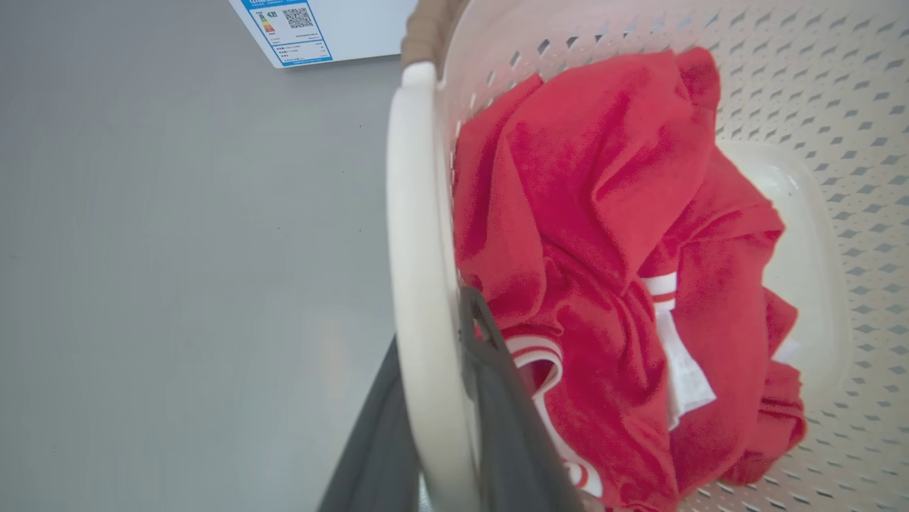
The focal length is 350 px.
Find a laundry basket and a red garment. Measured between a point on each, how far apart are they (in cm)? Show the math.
Laundry basket: at (812, 119), depth ~ 18.4 cm
Red garment: at (604, 198), depth ~ 12.6 cm
Gap in the image plane ~ 15.7 cm
Depth gap = 18.4 - 12.6 = 5.8 cm
Straight-line distance = sqrt(gap in the image plane**2 + depth gap**2) = sqrt(15.7**2 + 5.8**2) = 16.7 cm
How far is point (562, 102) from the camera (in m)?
0.123
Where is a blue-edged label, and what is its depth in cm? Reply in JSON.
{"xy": [292, 22], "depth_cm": 20.5}
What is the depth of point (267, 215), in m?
0.232
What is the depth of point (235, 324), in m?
0.221
